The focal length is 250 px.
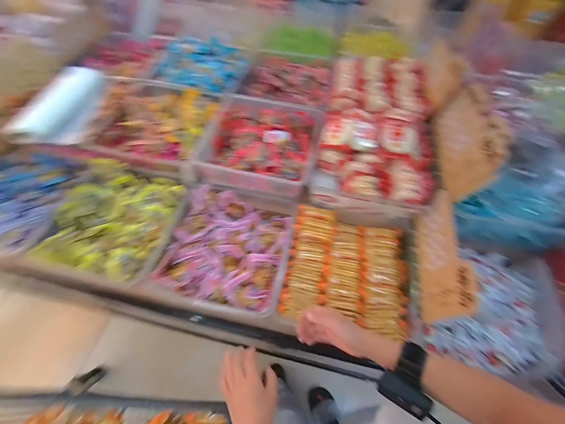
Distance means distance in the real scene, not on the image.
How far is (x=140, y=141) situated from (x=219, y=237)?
350 millimetres

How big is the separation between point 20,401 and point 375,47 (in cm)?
153.2

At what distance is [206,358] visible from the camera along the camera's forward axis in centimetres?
158.8

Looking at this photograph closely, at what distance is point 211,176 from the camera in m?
0.687

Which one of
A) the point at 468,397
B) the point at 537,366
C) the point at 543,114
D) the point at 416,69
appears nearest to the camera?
the point at 468,397

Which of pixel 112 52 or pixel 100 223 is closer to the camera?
pixel 100 223

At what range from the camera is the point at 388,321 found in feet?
1.808

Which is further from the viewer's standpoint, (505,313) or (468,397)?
(505,313)

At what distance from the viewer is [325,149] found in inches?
25.62

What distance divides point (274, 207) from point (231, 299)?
267mm

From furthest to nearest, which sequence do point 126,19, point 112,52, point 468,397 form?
point 126,19 > point 112,52 > point 468,397

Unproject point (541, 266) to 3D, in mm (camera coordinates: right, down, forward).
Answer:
(637, 133, 622)

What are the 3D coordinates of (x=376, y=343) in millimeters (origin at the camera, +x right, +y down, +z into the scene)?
(158, 222, 427)

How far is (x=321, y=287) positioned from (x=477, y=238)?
0.420 m

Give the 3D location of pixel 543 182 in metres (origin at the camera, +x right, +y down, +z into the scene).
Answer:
(0.546, -0.062, 0.528)

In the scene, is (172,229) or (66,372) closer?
(172,229)

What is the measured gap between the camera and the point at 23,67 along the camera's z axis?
78.3 cm

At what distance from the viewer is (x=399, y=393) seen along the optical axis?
0.362 m

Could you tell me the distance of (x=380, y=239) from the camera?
2.183 ft

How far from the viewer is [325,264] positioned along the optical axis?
2.052 ft

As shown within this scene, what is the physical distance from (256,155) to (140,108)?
40.2cm

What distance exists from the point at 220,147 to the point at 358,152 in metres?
0.387

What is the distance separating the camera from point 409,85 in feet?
2.708
